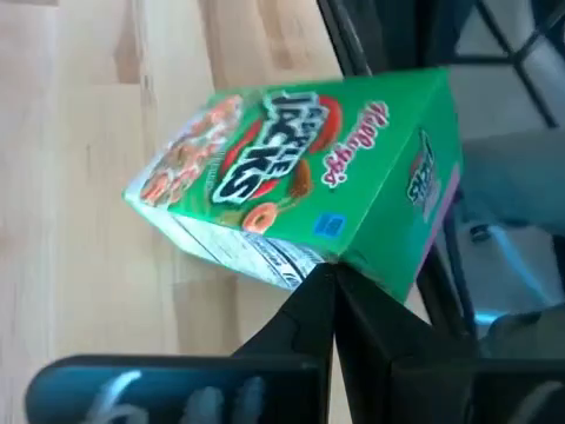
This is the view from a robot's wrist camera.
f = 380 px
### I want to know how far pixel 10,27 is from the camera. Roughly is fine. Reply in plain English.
From the look of it, pixel 10,27 is 24 cm from the camera.

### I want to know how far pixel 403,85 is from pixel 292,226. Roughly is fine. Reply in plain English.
The distance separating pixel 403,85 and pixel 292,226 is roughly 6 cm.

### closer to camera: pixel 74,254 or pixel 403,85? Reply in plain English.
Comparing pixel 74,254 and pixel 403,85, the smaller distance from the camera belongs to pixel 403,85.

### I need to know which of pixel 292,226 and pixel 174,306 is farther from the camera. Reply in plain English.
In this photo, of pixel 292,226 and pixel 174,306, the more distant one is pixel 174,306.

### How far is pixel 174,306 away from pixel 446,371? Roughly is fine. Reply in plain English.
distance from pixel 174,306 to pixel 446,371 is roughly 16 cm

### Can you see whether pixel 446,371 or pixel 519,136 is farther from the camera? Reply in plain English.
Out of pixel 446,371 and pixel 519,136, the one further from the camera is pixel 519,136.

